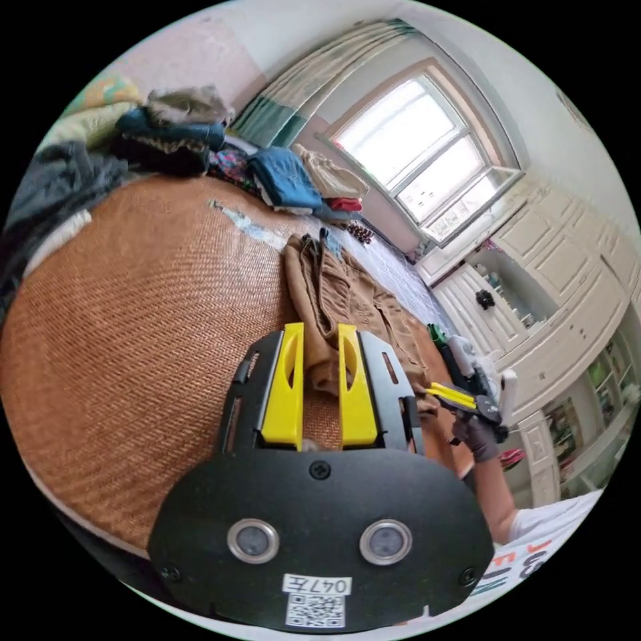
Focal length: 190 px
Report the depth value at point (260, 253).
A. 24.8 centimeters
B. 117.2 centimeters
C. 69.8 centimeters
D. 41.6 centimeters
D
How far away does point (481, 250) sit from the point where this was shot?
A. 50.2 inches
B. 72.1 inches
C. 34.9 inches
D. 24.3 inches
B
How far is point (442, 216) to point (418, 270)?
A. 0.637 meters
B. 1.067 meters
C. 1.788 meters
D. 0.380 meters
B
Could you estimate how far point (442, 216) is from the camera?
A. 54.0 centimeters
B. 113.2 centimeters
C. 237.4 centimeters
C
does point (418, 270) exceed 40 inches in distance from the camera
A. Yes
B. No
A
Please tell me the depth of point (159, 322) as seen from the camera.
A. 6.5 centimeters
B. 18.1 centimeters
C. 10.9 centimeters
B
